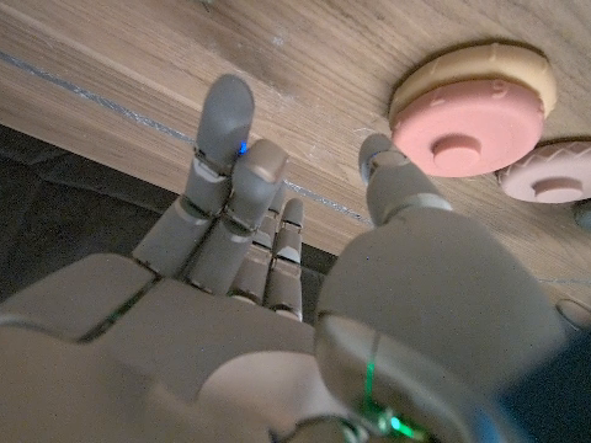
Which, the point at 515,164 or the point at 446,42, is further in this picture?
the point at 515,164

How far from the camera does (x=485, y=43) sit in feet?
0.559

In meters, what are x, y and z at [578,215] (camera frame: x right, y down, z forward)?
(0.266, -0.004, 0.291)

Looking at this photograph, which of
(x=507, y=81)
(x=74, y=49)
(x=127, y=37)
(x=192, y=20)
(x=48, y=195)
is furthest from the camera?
(x=48, y=195)

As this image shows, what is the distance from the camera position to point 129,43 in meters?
0.219

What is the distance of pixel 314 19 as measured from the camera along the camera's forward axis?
6.87 inches

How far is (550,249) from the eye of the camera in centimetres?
40.2

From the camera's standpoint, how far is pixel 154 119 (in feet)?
1.046

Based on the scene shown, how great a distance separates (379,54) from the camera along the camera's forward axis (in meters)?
0.188

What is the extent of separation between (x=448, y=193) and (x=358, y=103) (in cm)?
16.4

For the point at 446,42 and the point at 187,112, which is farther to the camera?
the point at 187,112

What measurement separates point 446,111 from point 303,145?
0.496 feet

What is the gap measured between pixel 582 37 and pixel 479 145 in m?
0.060

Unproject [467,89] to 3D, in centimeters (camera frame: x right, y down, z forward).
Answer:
(9.5, -6.8, 16.7)

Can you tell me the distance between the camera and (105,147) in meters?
0.425

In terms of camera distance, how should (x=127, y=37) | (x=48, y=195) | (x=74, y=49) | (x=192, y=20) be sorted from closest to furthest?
(x=192, y=20), (x=127, y=37), (x=74, y=49), (x=48, y=195)

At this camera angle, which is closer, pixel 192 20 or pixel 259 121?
pixel 192 20

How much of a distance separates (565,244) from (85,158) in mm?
760

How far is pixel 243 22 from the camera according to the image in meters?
0.185

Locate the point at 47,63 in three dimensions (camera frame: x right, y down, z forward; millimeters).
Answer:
(-255, -150, 263)

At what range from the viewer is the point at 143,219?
523mm

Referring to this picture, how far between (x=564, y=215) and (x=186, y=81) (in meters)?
0.403

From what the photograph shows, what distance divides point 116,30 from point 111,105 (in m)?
0.125
